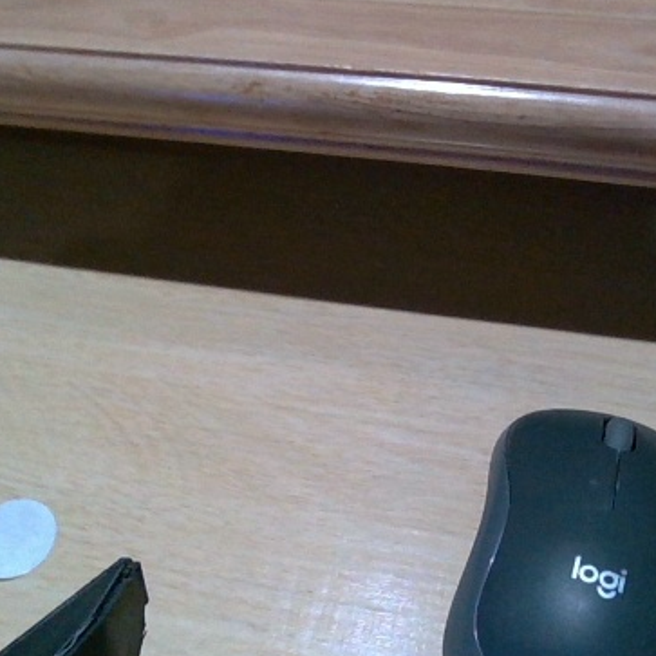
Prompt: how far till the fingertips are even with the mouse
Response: 3.0cm

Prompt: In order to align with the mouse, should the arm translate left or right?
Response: right

